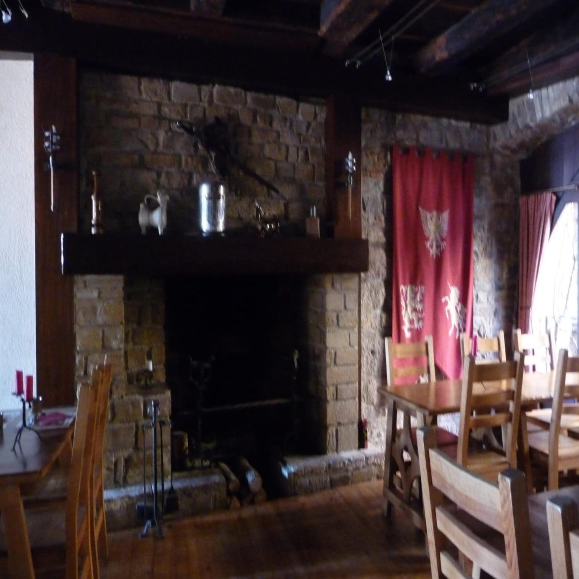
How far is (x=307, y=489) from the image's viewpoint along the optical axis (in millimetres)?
3125

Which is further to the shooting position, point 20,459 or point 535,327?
point 535,327

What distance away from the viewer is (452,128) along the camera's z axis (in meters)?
3.79

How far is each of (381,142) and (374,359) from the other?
5.11ft

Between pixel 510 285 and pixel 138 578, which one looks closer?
pixel 138 578

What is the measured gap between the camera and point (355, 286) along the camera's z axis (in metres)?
3.37

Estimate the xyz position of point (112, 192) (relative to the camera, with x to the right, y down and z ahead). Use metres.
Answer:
(-1.03, -0.56, 2.90)

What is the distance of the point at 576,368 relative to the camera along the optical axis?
8.00 feet

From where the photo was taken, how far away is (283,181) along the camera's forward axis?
331cm

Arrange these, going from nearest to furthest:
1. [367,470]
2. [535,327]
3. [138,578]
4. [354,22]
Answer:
[138,578] < [354,22] < [367,470] < [535,327]

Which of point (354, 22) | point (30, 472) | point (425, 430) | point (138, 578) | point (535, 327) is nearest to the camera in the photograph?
point (425, 430)

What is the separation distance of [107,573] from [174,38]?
9.29 ft

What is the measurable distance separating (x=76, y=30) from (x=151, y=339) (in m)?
1.78

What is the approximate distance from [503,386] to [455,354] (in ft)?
2.80

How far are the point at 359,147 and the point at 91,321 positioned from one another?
2.04 meters

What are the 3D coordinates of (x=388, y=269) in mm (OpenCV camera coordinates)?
(713, -141, 3590)

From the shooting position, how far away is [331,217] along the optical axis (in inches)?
130

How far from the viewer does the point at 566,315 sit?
3.78m

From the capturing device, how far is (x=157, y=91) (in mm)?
2979

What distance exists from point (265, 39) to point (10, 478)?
2632 millimetres

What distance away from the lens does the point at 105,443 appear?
107 inches

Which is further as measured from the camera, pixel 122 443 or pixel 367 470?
pixel 367 470

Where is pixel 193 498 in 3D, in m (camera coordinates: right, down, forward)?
(-0.55, 1.20, 2.86)
